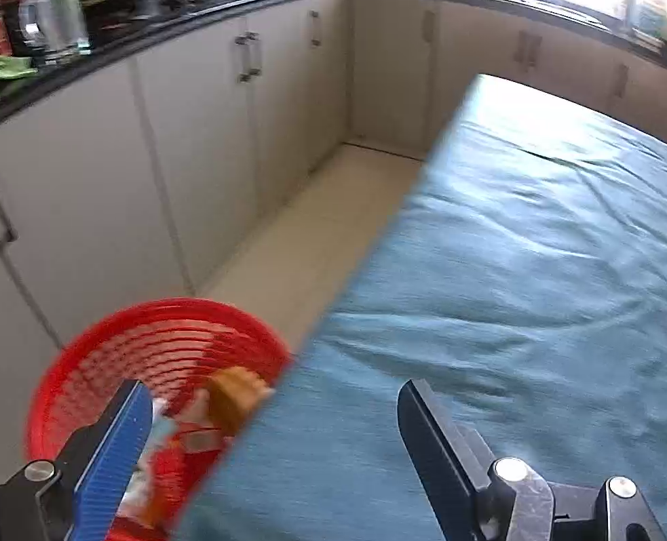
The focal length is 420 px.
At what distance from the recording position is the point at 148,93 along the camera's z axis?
28.57 inches

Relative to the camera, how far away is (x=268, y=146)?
124.8 cm

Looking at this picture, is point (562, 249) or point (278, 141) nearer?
point (562, 249)

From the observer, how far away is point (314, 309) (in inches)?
46.48

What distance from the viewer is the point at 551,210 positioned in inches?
13.06

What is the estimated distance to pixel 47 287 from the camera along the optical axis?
0.64 m

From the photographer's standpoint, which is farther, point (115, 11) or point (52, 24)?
point (115, 11)

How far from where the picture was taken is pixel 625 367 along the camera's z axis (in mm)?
215

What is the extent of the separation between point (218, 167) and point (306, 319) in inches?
18.88

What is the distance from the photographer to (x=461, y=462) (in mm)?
79

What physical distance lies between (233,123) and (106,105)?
44.0 centimetres

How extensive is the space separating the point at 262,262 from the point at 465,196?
1.03 metres

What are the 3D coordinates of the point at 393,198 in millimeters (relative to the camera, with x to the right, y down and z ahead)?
(236, -274, 1584)

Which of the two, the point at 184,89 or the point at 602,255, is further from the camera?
the point at 184,89

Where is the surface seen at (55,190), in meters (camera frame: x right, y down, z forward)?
(-0.475, -0.142, 0.597)

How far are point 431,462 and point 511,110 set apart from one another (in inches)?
21.00

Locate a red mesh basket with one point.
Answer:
(170, 340)

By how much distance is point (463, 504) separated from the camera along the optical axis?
7.1cm
